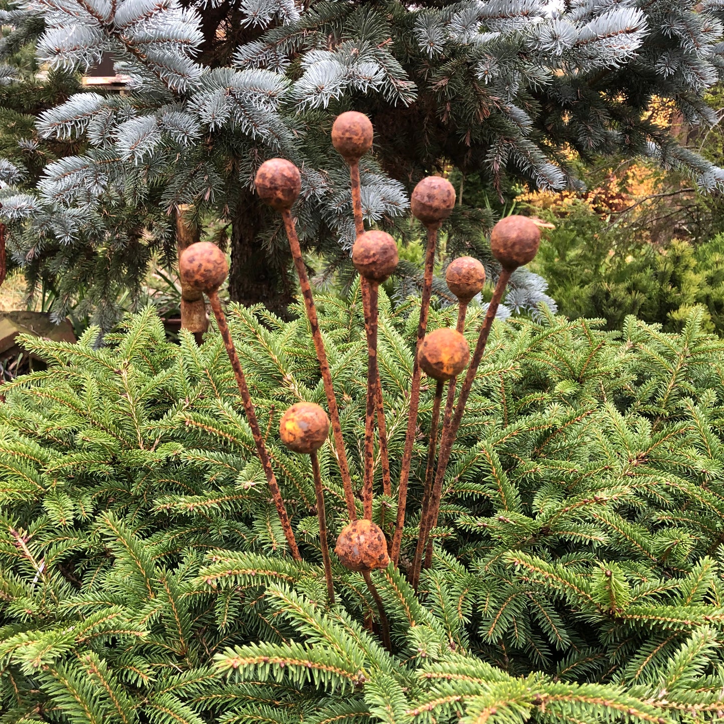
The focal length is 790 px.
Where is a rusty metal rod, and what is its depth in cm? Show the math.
Position in the image: (364, 301)
Edges: (352, 162), (387, 492)
Span in the image = √((387 - 352)² + (492 - 162)²) = 332 px
Real span ≈ 36.0 cm
Depth = focal length × real span / span in the image = 790 × 36.0 / 332 = 85.7 cm
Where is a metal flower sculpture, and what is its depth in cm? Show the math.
Position in the image: (429, 357)
Edges: (368, 118), (386, 644)
Span in the image = √((386 - 368)² + (644 - 118)²) = 526 px
Real span ≈ 52.3 cm
Depth = focal length × real span / span in the image = 790 × 52.3 / 526 = 78.5 cm
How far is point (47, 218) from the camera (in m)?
1.839
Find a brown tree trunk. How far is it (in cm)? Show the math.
Position in the image: (256, 261)
Edges: (242, 192), (275, 313)
Span in the image = √((275 - 242)² + (313 - 192)²) = 125 px
Real span ≈ 38.3 cm
Depth = focal length × real span / span in the image = 790 × 38.3 / 125 = 242.1 cm
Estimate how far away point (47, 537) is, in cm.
99.1
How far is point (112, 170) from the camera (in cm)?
167.0
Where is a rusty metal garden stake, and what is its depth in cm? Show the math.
Position in the image: (431, 216)
Edges: (396, 564), (437, 176)
Span in the image = √((437 - 396)² + (564 - 176)²) = 390 px
Real span ≈ 39.2 cm
Depth = focal length × real span / span in the image = 790 × 39.2 / 390 = 79.4 cm
